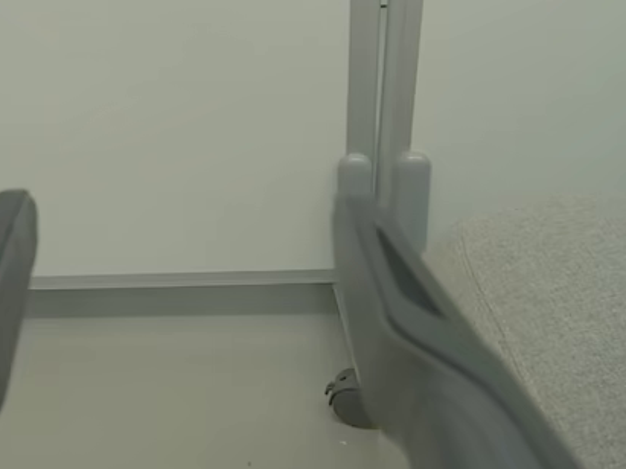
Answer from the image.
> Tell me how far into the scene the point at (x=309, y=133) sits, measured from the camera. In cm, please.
87.2 centimeters
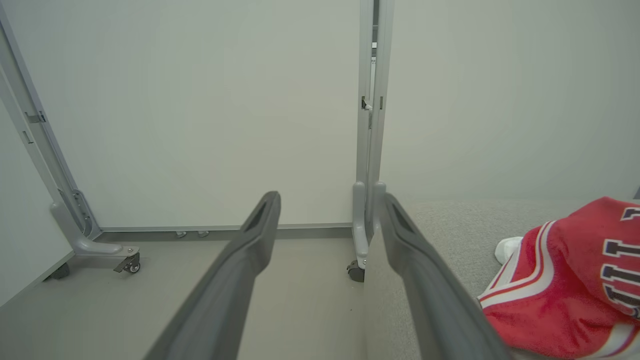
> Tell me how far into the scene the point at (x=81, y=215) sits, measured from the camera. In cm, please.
81.1 centimeters
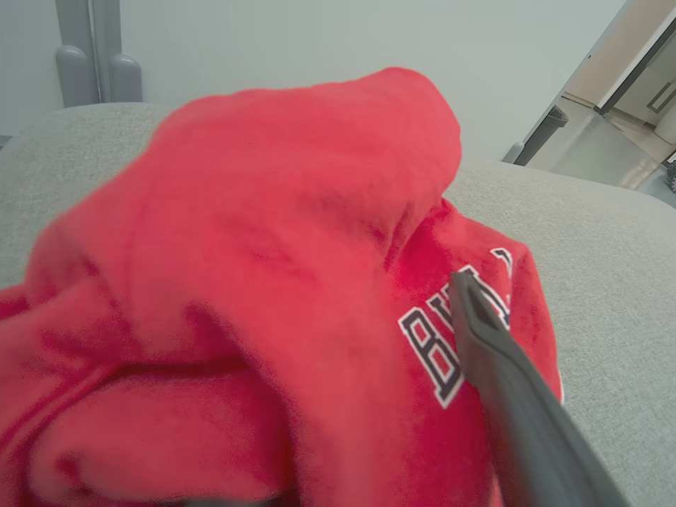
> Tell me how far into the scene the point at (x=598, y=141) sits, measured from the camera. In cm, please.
248.6 centimeters
